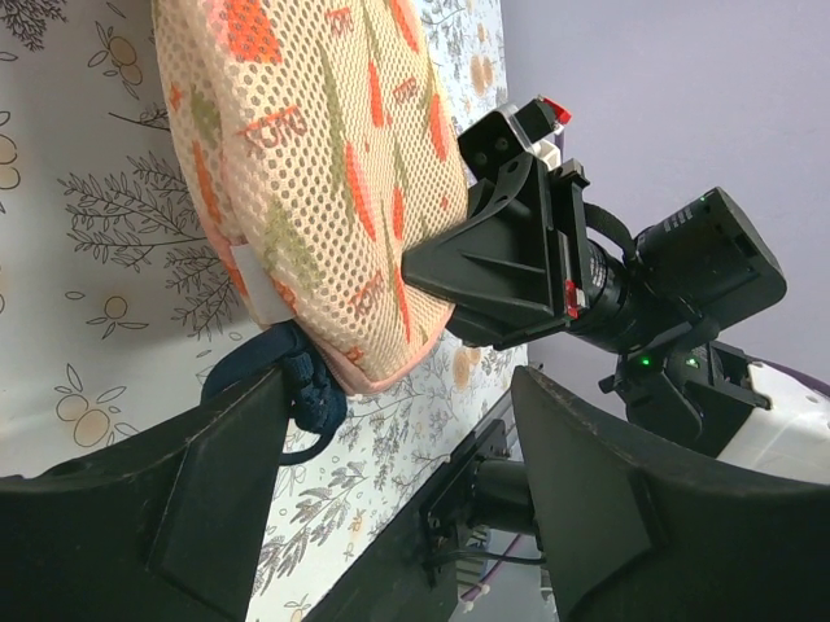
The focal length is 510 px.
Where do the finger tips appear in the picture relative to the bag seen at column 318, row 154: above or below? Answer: below
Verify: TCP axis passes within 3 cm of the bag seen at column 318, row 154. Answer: no
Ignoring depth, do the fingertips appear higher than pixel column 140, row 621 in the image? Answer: yes
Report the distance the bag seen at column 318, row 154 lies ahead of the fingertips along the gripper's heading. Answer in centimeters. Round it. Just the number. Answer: 4
